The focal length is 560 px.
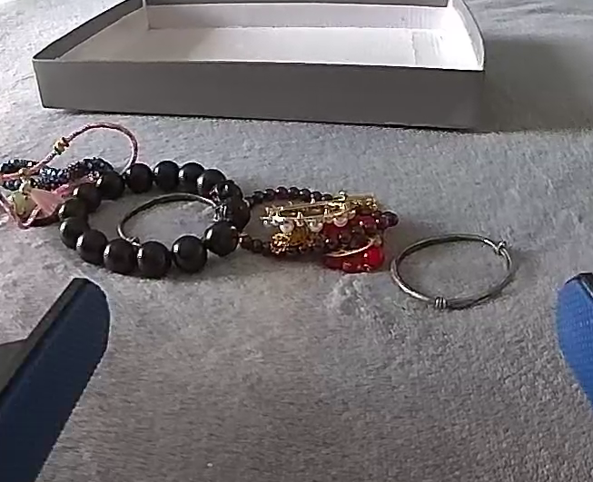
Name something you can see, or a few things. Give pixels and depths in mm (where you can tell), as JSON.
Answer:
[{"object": "thin metal bangle", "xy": [452, 270]}, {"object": "shallow grey box", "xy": [261, 91], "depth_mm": 318}, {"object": "black bead bracelet", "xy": [152, 225]}, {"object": "pink cord bracelet", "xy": [80, 162]}]

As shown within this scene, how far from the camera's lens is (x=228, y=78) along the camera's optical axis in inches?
12.41

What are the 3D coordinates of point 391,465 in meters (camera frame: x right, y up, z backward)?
(0.026, -0.066, -0.152)

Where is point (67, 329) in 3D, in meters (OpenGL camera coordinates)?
(-0.043, -0.018, -0.098)

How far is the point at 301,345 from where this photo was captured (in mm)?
192

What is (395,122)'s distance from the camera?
1.036ft

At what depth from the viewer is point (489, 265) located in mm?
219

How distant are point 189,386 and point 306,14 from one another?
1.247 ft

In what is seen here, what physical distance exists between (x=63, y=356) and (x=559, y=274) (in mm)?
186

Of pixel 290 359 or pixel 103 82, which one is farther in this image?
pixel 103 82

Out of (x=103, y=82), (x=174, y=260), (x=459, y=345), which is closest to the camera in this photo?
(x=459, y=345)

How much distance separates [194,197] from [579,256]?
0.587 feet

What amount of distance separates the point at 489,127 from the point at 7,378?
299mm

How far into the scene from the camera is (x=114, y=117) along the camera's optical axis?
1.136ft

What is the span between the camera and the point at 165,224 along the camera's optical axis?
0.254 m

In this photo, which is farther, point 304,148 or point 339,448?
point 304,148

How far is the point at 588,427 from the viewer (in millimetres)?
152

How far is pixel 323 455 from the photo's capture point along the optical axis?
156 mm
